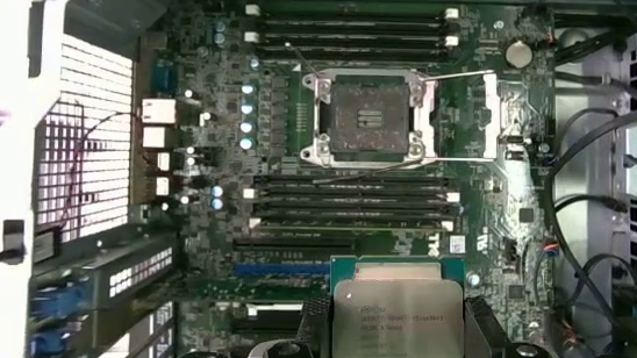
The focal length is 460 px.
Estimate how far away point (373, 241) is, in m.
0.35
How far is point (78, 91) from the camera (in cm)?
25.3
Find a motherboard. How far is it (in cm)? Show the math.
Position in the image: (365, 128)
Endpoints: (175, 178), (539, 171)
Size in pixels = sqrt((539 - 175)^2 + (178 - 171)^2) = 364 px
Actual size ≈ 27.5 cm
Distance = focal length * actual size / size in pixels = 460 * 27.5 / 364 = 34.8 cm
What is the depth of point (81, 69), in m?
0.26
